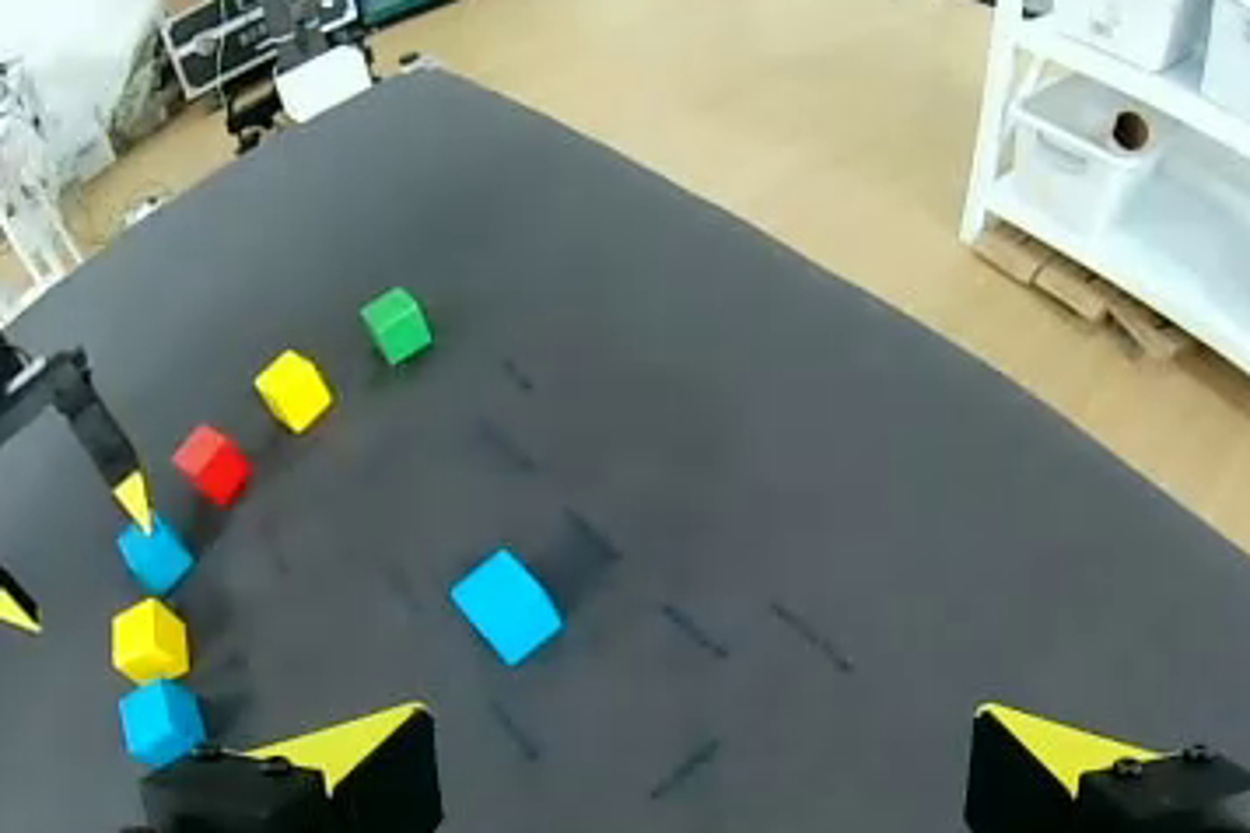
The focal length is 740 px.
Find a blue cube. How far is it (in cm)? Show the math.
Location: (509, 607)
Edge pixels: (476, 567), (539, 647)
Size in pixels = √((539 - 476)² + (647 - 567)²) = 102 px
Physical size ≈ 4.1 cm
Depth = focal length · physical size / size in pixels = 740 · 4.1 / 102 = 29.7 cm
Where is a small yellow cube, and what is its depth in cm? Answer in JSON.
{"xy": [152, 638], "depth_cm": 26.6}
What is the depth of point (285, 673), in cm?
29.0
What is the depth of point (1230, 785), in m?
0.06
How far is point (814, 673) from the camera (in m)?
0.29
